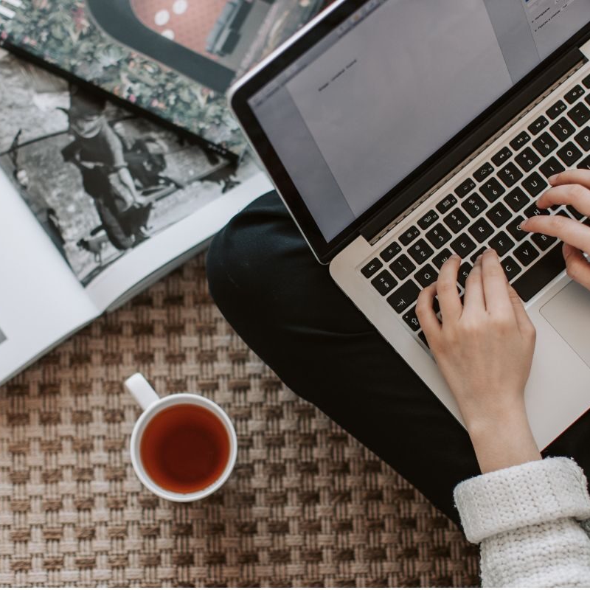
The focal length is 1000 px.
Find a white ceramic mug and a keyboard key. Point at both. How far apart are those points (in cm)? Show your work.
White ceramic mug: at (155, 408), depth ≈ 92.7 cm
Keyboard key: at (540, 274), depth ≈ 83.4 cm
Offset across the image ≈ 35.3 cm
Depth offset = 92.7 − 83.4 = 9.3 cm
Total distance = √(offset across the image² + depth offset²) = √(35.3² + 9.3²) = 36.5 cm
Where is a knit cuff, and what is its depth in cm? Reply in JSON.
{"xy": [522, 498], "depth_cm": 79.3}
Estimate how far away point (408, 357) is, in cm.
83.6
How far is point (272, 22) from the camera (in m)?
1.00
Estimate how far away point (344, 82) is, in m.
0.74
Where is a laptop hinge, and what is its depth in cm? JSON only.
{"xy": [471, 147], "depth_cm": 83.3}
